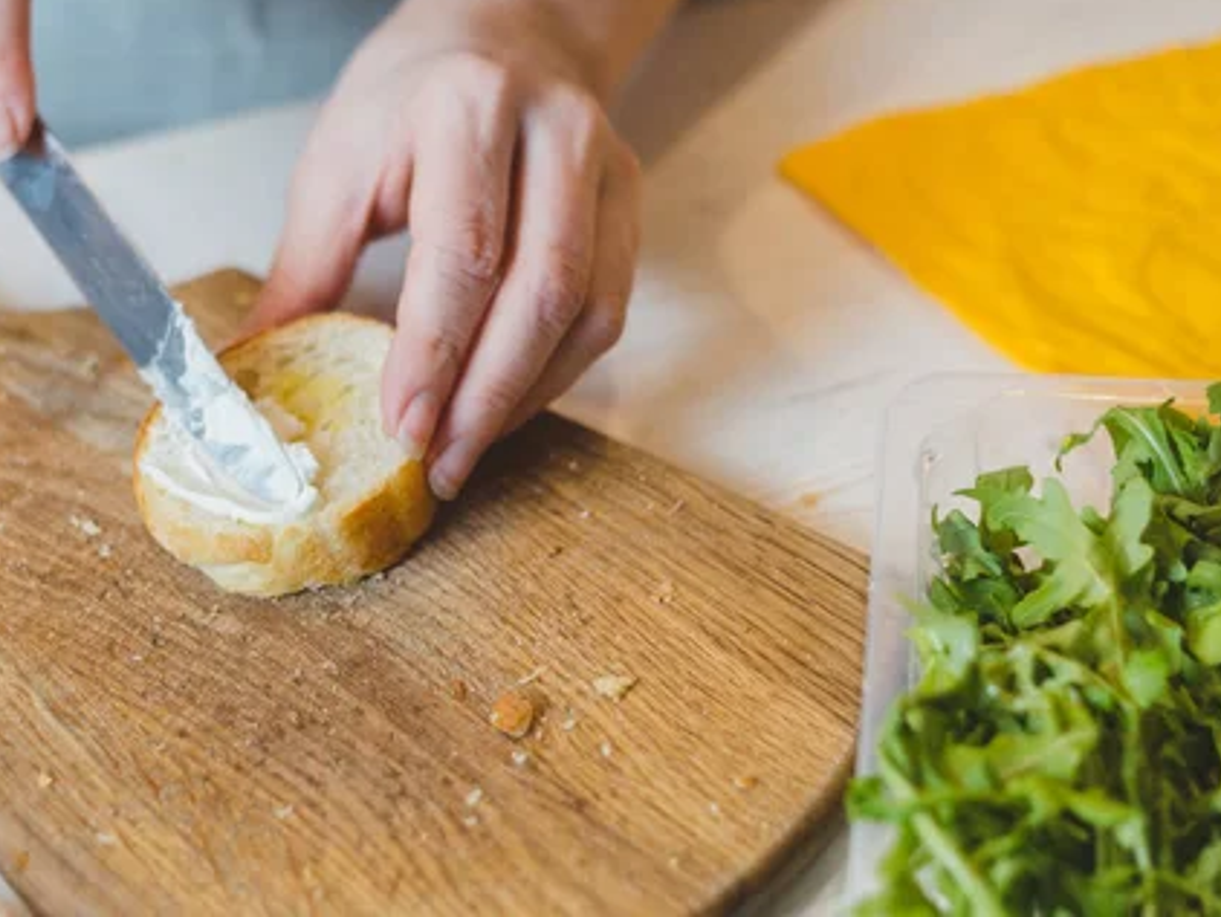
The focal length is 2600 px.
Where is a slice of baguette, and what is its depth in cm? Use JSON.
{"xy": [342, 467], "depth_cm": 60.5}
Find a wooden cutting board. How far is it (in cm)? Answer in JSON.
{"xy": [279, 692], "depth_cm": 56.8}
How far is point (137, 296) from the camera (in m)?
0.62
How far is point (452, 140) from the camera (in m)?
0.62
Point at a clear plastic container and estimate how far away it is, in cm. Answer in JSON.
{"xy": [933, 478], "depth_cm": 57.8}
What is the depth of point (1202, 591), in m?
0.53
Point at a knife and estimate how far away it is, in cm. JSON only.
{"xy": [125, 293], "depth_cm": 62.7}
